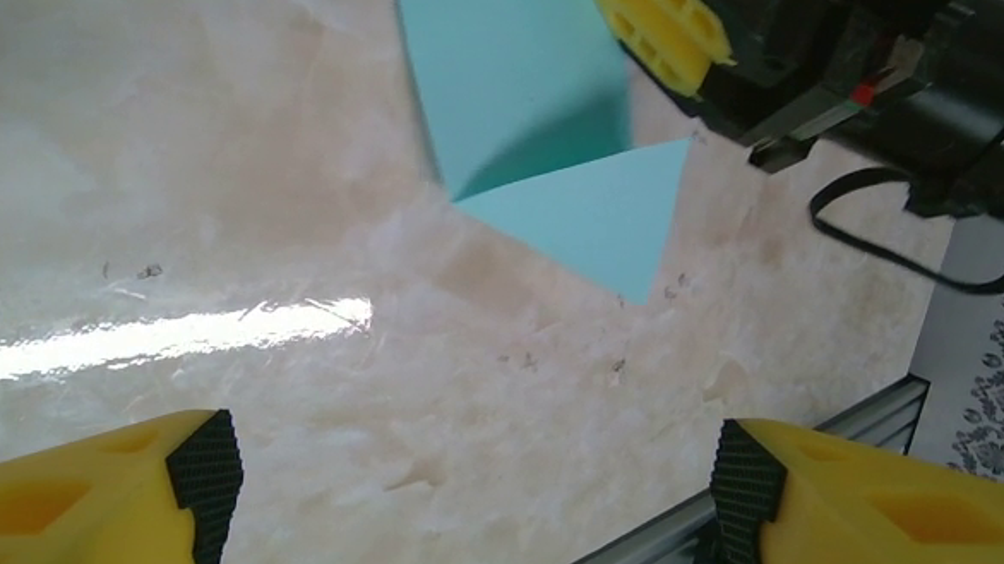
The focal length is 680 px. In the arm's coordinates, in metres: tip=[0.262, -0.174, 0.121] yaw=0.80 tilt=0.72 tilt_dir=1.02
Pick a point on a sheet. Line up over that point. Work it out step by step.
Sheet: pixel (501, 9)
Where the gripper would land: (202, 235)
Gap right in the image ≈ 0.099 m
Gap up in the image ≈ 0.054 m
Image right, in the arm's axes = (cos(yaw), sin(yaw)) = (cos(0.80), sin(0.80)) = (0.697, 0.717)
Image up, in the arm's axes = (-sin(yaw), cos(yaw)) = (-0.717, 0.697)
Move = gap right × image right + gap up × image up = 0.099 × (0.697, 0.717) + 0.054 × (-0.717, 0.697) = (0.030, 0.109) m
New position = tip + move = (0.262, -0.174) + (0.030, 0.109) = (0.292, -0.065) m
Length of the move = √(0.030² + 0.109²) = 0.113 m
Lined up to begin with (within 0.02 m)? 0.113 ≥ 0.02, so no
